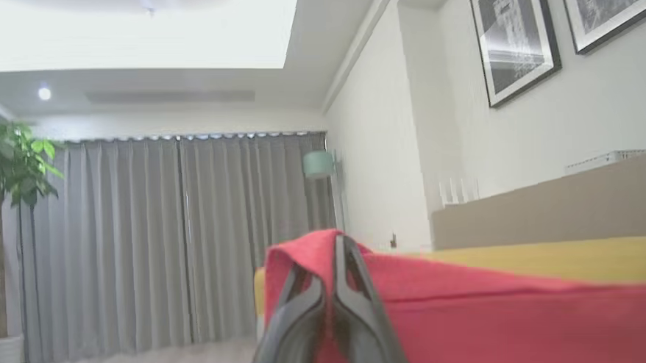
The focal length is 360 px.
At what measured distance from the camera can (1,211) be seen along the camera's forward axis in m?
2.616

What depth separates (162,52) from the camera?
292.3cm

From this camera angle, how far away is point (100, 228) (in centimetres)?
326.0

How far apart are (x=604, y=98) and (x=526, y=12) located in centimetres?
52.8

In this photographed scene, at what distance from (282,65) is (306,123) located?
0.884 meters

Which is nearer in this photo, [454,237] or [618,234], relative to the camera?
[618,234]

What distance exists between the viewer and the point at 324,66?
321.4cm

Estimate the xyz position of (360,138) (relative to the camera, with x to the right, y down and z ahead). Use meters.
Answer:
(0.303, -0.338, 2.937)

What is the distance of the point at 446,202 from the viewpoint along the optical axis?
6.359ft

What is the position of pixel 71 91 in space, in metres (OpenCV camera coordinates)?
(-2.142, -0.766, 3.120)

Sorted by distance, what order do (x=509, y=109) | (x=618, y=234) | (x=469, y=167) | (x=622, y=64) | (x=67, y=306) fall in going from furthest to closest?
(x=67, y=306) → (x=469, y=167) → (x=509, y=109) → (x=622, y=64) → (x=618, y=234)

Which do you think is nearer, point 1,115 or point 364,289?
point 364,289

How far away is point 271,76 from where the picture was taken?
130.13 inches

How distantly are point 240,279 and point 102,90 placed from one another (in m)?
2.068

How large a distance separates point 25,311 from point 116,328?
0.774m

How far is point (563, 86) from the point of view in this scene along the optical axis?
1.434 meters

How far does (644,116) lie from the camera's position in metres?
1.136

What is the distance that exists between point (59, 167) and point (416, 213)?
3232mm

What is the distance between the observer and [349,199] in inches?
129.61

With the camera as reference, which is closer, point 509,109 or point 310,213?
point 509,109

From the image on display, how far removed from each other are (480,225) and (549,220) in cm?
36.8

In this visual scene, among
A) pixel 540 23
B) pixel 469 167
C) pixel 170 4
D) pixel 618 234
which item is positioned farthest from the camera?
pixel 170 4

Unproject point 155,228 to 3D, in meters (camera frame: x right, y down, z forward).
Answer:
(-1.567, 0.440, 3.357)
